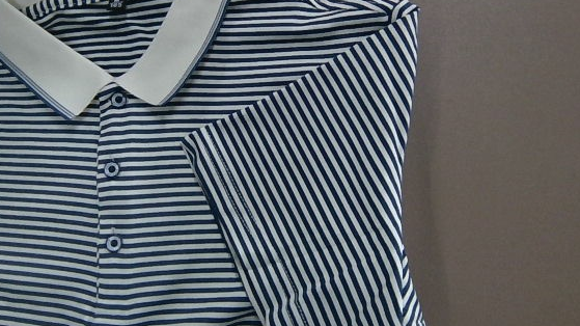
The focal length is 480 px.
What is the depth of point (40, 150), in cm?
34.8
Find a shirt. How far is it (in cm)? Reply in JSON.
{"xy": [167, 144], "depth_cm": 33.7}
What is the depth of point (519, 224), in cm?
29.3
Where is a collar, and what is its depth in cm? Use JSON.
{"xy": [67, 80], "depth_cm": 34.8}
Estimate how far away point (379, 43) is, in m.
0.316
